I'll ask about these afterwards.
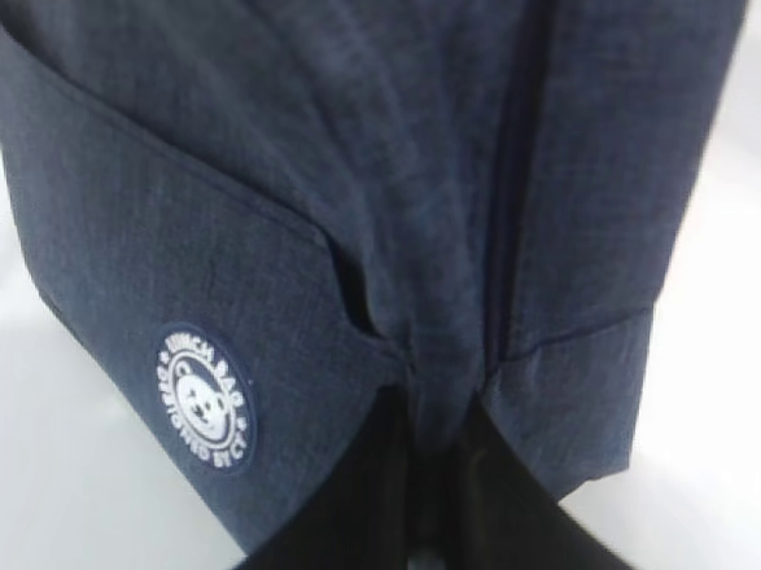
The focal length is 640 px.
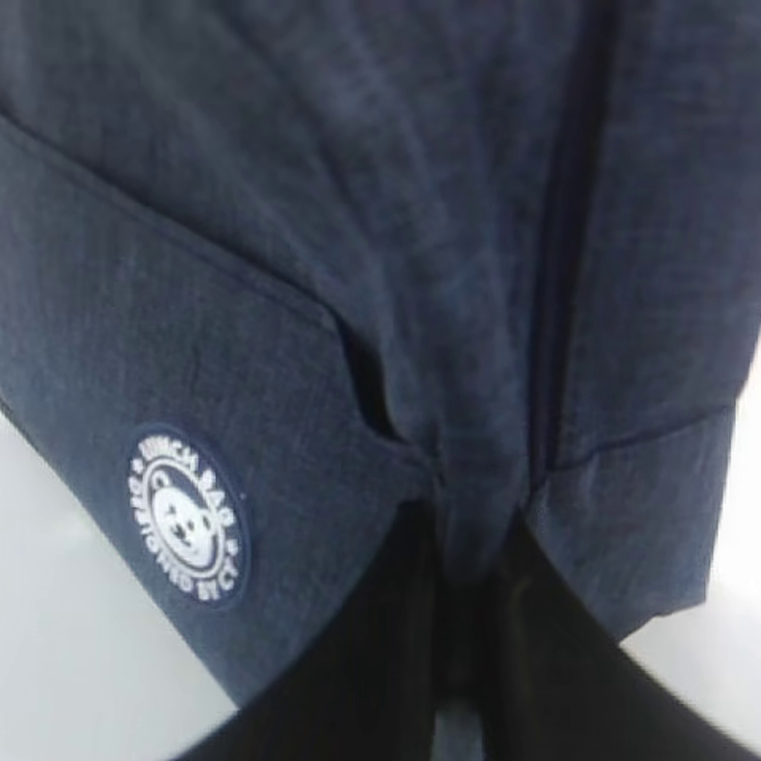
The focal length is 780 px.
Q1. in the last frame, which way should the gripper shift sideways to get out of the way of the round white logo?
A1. right

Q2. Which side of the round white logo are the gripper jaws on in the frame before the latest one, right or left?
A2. right

